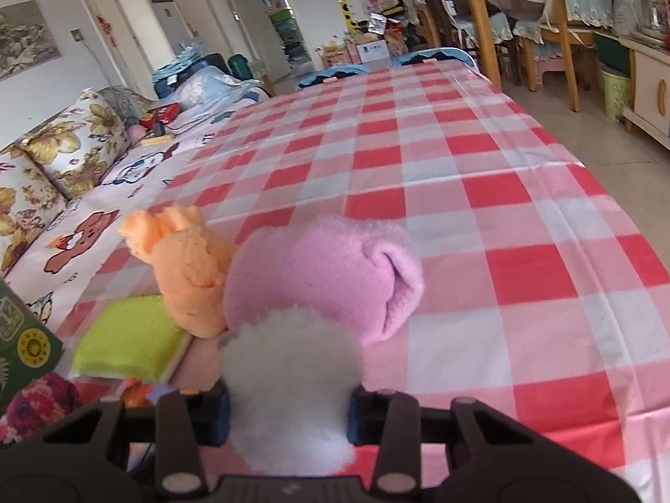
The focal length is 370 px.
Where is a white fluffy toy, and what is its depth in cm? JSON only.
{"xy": [293, 368], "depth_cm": 11.0}
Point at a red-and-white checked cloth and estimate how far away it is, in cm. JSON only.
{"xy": [549, 313], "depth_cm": 16.4}
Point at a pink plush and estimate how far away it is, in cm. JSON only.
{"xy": [358, 273], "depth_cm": 16.4}
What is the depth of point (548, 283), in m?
0.177
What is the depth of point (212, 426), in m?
0.095
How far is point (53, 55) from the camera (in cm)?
127.8
